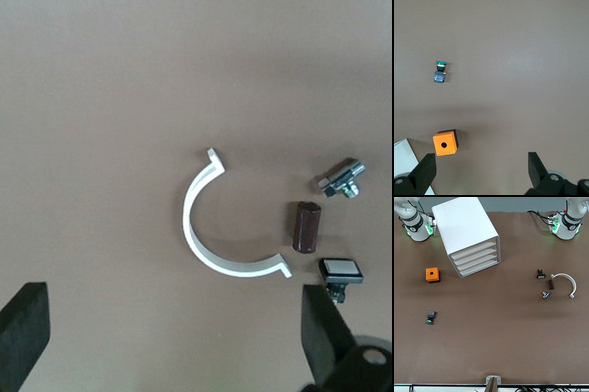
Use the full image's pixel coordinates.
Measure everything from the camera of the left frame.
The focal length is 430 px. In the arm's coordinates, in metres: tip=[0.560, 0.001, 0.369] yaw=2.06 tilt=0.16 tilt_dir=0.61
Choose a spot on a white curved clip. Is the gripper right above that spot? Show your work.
White curved clip: at (201, 251)
Where the gripper would land: (187, 121)
Error right in the picture ≈ 0.014 m
Error up in the picture ≈ -0.169 m
Picture right, in the arm's axes = (cos(yaw), sin(yaw)) = (cos(2.06), sin(2.06)) = (-0.470, 0.883)
Picture up, in the arm's axes = (-sin(yaw), cos(yaw)) = (-0.883, -0.470)
Move = error right · picture right + error up · picture up = 0.014 · (-0.470, 0.883) + (-0.169) · (-0.883, -0.470) = (0.143, 0.092) m
New position = tip + move = (0.560, 0.001) + (0.143, 0.092) = (0.703, 0.093) m
Distance to move = √(0.143² + 0.092²) = 0.170 m
Lined up (within 0.02 m)? 0.170 ≥ 0.02, so no
